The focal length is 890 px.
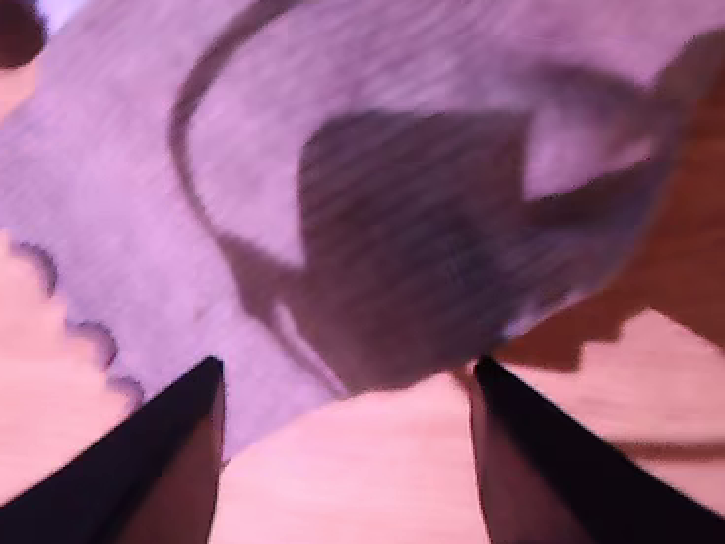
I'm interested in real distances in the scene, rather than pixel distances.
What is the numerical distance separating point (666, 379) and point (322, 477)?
0.251ft

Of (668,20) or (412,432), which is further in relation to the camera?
(412,432)

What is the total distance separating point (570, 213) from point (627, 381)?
51 mm

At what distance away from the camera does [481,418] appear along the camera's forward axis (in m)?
0.123

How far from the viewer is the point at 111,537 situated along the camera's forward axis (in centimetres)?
8.5

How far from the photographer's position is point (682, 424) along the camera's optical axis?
0.181m

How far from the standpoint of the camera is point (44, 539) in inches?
3.26

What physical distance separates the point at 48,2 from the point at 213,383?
10.4cm

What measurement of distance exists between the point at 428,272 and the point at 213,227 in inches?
1.85

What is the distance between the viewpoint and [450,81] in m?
0.145

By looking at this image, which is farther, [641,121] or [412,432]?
[412,432]

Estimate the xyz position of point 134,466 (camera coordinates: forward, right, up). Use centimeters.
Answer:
(9.7, -2.4, -2.1)

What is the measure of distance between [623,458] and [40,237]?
14.1 cm

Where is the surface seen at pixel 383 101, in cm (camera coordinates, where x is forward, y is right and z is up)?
(14.7, 0.3, 2.8)

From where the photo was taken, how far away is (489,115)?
0.471 feet

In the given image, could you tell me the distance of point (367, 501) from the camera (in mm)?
202

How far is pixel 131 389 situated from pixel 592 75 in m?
0.122

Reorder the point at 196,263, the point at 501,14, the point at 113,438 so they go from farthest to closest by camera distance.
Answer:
the point at 196,263 > the point at 501,14 > the point at 113,438

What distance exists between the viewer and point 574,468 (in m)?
0.098

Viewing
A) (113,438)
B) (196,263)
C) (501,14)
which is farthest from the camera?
(196,263)

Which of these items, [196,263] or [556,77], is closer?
[556,77]

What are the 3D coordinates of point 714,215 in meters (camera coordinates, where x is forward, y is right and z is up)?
(0.170, 0.066, 0.011)

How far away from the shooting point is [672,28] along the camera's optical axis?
15.2 centimetres
